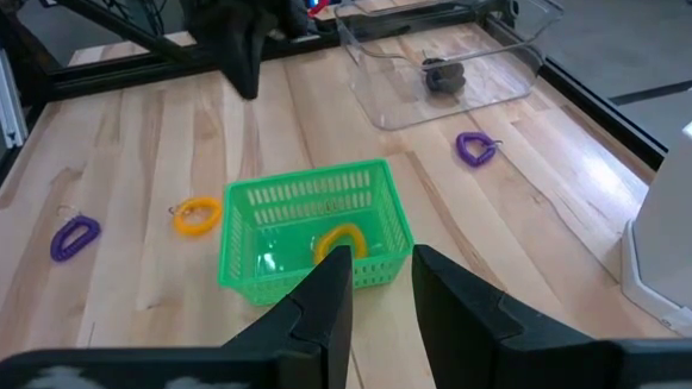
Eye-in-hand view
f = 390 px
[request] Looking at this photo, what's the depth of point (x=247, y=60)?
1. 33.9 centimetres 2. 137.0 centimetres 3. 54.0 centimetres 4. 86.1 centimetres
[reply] 1. 33.9 centimetres
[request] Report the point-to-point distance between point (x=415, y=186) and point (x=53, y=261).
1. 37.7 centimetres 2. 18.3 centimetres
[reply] 1. 37.7 centimetres
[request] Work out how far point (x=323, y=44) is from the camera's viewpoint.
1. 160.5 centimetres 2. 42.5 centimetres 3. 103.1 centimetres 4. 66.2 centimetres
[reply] 4. 66.2 centimetres
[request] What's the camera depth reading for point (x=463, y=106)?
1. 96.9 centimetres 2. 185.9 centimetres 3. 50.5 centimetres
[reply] 3. 50.5 centimetres
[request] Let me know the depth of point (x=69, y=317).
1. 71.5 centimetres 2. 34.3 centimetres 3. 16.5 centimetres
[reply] 2. 34.3 centimetres
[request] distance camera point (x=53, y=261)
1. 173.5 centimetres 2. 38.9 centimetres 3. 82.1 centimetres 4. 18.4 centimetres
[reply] 2. 38.9 centimetres
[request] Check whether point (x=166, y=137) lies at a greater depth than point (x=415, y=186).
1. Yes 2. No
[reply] 1. Yes
